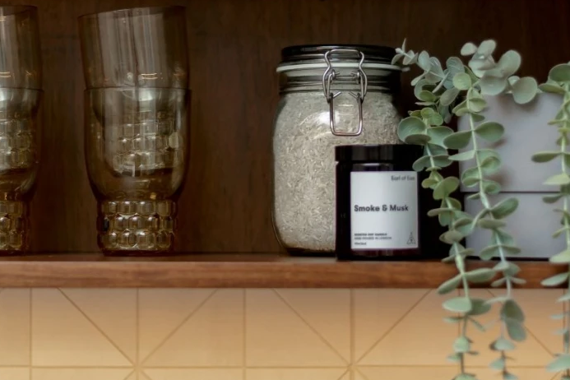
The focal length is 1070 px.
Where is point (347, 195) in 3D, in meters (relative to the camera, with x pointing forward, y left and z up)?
(0.94, -0.05, 0.00)

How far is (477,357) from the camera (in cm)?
125

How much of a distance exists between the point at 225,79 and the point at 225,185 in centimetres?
12

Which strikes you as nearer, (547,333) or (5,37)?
(5,37)

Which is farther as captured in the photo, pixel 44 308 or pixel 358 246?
pixel 44 308

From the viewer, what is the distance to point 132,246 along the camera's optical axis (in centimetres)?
102

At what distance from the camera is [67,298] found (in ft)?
4.04

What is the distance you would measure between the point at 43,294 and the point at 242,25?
0.38 m

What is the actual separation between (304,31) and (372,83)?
184 mm

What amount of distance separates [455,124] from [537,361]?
315 mm

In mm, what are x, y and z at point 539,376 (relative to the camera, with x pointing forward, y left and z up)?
(1248, -291, -213)

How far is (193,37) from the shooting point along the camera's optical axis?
1.18 metres

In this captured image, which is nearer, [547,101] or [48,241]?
[547,101]

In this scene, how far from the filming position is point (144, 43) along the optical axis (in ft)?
3.31

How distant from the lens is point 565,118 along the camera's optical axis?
904 millimetres

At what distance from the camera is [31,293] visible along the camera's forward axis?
1.23m

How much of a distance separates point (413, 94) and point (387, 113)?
175mm

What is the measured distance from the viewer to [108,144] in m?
1.01

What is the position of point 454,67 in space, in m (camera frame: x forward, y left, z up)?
(0.95, -0.15, 0.11)

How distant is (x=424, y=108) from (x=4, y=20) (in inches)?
16.1

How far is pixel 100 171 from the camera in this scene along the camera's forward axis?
1022mm
